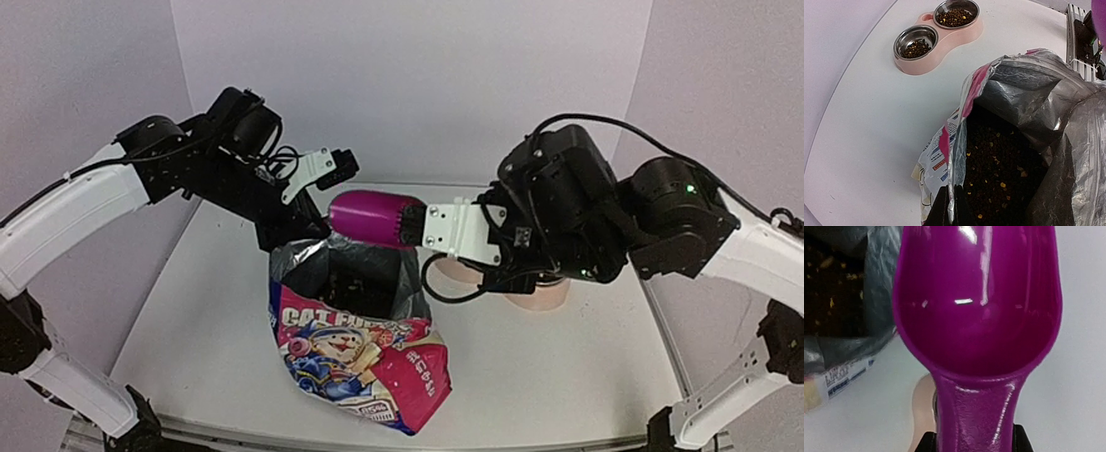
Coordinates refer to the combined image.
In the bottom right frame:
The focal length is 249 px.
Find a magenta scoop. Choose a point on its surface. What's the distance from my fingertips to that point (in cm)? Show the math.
Where the fingertips would meet: pixel (962, 443), depth ~ 9.3 cm
Magenta scoop: pixel (976, 287), depth ~ 11.8 cm
Ahead = object depth - fingertip depth = 11.8 - 9.3 = 2.5 cm
Right of the fingertips ~ 0.7 cm
Down from the fingertips ~ -6.6 cm
Distance = sqrt(ahead**2 + right**2 + down**2) = sqrt(2.5**2 + 0.7**2 + (-6.6)**2) = 7.1 cm
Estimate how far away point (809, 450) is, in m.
0.314
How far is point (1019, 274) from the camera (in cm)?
10.9
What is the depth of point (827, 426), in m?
0.352
